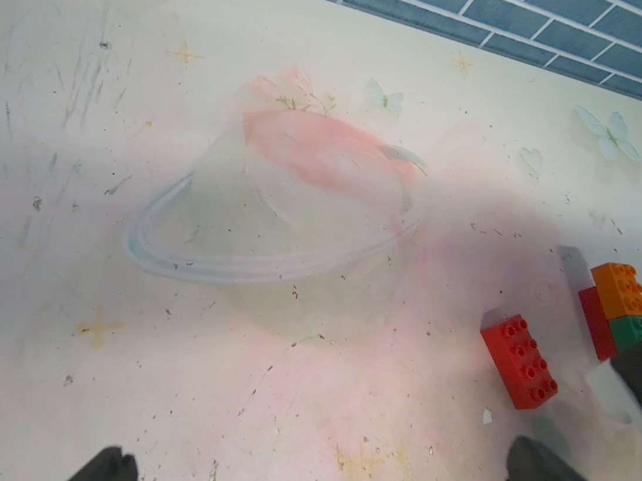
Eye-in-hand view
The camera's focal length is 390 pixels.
Depth estimate for the orange brick located at column 621, row 292, please. -> Approx. 36.5cm
Can I get the width of the orange brick located at column 621, row 292? -> Approx. 3.8cm
